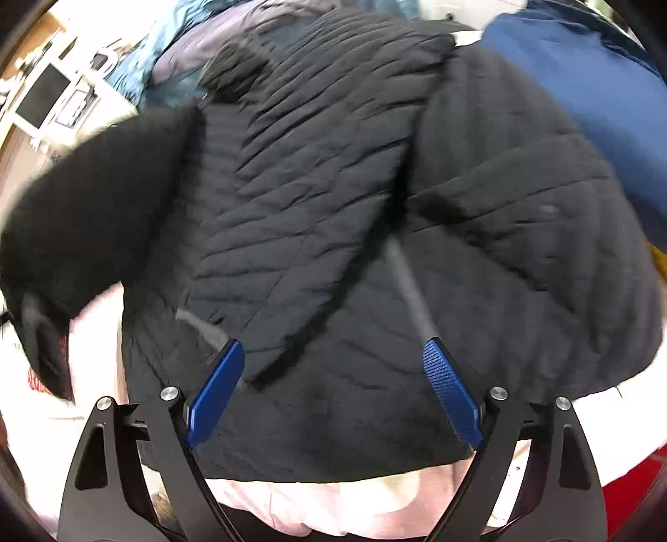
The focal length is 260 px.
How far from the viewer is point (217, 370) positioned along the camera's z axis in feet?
0.27

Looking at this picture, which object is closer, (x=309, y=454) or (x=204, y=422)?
(x=204, y=422)

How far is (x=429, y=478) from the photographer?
121 millimetres

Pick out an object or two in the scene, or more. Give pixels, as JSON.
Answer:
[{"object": "black quilted jacket", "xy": [334, 216]}, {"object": "grey zipper tape", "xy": [410, 287]}, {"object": "blue garment", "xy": [584, 83]}]

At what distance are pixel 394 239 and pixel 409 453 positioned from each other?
15.5cm

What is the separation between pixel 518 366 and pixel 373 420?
105mm

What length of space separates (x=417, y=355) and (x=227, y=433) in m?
0.17

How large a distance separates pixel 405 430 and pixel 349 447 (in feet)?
0.13

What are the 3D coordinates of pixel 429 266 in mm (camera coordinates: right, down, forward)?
(69, -3, 172)

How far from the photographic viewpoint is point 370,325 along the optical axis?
17.2 cm

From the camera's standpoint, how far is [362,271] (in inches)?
7.21

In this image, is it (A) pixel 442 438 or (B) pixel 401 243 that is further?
(B) pixel 401 243

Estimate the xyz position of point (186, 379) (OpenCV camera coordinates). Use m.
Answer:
(-0.052, 0.039, 0.075)

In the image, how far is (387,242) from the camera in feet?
0.61

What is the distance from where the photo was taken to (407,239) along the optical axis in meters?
0.18

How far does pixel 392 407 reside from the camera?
149mm

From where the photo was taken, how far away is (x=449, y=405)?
7.9 centimetres
